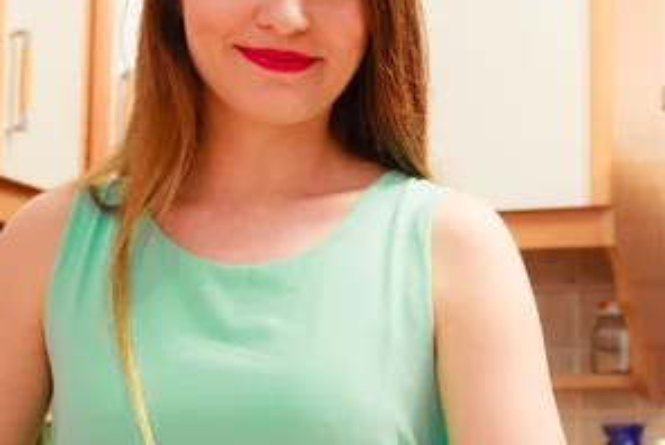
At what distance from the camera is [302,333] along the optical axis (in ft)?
4.24

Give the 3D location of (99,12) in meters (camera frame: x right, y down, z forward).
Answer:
(-0.38, -0.34, 3.13)

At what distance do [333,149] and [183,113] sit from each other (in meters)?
0.12

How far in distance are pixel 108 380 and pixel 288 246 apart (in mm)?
163

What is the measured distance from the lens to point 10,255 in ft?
4.56

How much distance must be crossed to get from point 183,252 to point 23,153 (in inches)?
61.8

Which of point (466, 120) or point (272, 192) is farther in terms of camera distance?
point (466, 120)

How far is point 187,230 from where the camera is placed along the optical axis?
4.54ft

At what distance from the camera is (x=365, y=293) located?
1.32m

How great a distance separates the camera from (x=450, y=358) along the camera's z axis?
131cm

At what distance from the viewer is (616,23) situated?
3109 millimetres

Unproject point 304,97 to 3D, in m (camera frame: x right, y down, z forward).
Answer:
(-0.02, -0.09, 1.34)

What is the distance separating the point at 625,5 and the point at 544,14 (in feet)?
0.47

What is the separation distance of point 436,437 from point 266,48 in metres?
0.30

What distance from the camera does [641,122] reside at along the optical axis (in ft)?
10.6

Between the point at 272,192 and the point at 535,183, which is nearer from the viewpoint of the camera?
the point at 272,192

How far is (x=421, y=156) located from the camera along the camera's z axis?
145cm

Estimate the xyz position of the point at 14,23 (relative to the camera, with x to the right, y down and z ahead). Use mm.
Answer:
(-475, -298, 2880)

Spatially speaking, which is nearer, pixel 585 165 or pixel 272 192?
pixel 272 192

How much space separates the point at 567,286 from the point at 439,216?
209 cm

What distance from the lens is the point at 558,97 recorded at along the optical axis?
3116mm
